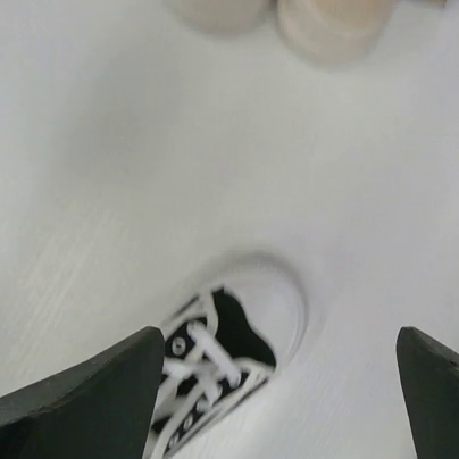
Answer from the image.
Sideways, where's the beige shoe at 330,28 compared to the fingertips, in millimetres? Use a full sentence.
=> Laterally, the beige shoe at 330,28 lies away from the gripper tips by 33 millimetres right.
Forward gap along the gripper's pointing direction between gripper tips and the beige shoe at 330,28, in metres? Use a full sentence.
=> Only counting the approach direction, the beige shoe at 330,28 is forward of the fingertip plane by 0.267 metres.
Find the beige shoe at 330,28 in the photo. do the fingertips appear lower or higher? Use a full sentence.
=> In the photo, the fingertips appear lower than the beige shoe at 330,28.
